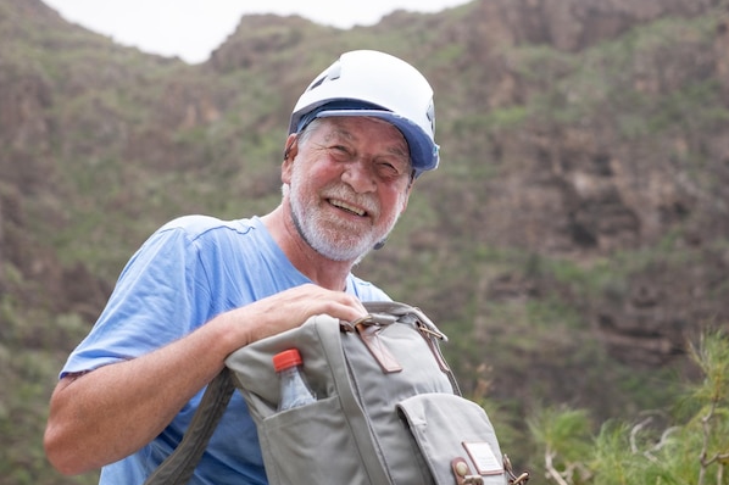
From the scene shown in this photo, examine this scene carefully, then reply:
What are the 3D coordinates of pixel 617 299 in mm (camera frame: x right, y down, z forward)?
(9237, 2070, 34881)

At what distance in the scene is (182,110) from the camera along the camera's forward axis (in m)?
51.1

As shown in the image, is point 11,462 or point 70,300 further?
point 70,300

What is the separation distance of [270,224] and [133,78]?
55701mm

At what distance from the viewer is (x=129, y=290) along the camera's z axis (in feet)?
4.54

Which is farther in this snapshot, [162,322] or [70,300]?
[70,300]

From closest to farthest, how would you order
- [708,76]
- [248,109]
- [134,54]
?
[708,76] → [248,109] → [134,54]

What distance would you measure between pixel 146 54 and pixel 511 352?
39897 mm

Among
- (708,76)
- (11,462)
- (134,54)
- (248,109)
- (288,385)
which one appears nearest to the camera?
(288,385)

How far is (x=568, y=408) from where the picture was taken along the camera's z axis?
11.5 ft

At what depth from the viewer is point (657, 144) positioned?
124ft

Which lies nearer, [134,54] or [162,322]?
[162,322]

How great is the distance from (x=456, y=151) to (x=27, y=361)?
2258 centimetres

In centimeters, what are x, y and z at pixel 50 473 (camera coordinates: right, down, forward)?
(-701, 516, 2129)

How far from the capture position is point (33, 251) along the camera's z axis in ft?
104

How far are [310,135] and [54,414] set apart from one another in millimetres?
646

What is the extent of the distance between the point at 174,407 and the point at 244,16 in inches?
2468

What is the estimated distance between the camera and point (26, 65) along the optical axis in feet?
151

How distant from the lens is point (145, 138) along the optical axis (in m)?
47.6

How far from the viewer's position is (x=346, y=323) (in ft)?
4.20

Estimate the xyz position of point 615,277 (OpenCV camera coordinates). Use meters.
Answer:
(9.21, 1.28, 35.13)

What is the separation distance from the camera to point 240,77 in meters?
54.0

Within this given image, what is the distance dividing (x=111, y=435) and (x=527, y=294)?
35529mm
